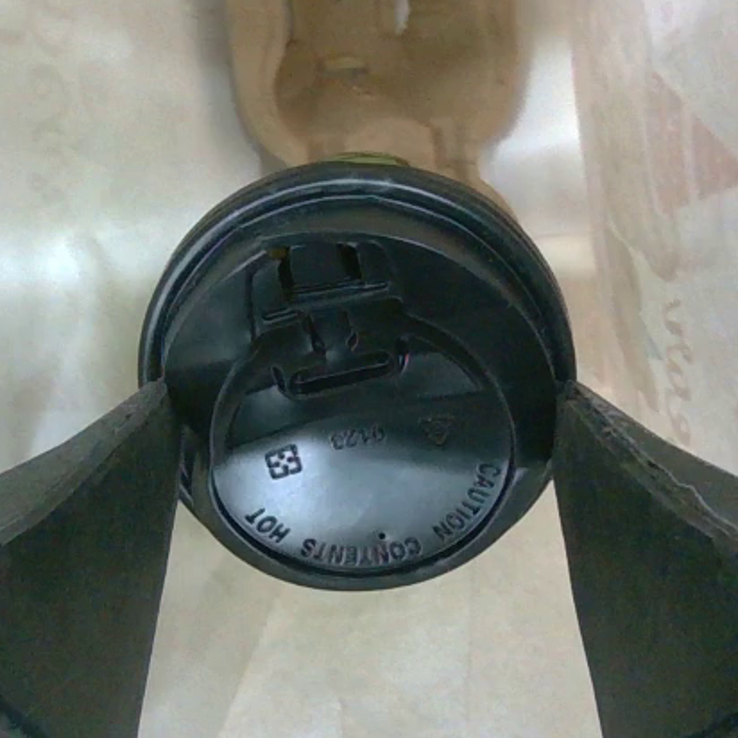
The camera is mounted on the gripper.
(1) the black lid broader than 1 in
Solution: yep
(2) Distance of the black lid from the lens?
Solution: 5.3 in
